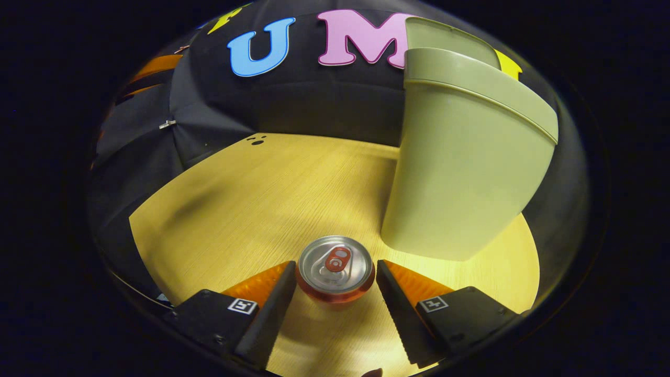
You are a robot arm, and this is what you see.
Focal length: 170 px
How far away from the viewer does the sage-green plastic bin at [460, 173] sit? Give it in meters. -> The range from the camera to the sage-green plastic bin at [460, 173] is 0.123 meters.
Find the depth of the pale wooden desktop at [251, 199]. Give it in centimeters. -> From the viewpoint of this photo, the pale wooden desktop at [251, 199] is 32.8 centimeters away.
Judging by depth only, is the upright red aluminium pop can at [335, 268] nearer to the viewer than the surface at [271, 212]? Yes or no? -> yes
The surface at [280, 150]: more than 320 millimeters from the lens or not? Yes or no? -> yes
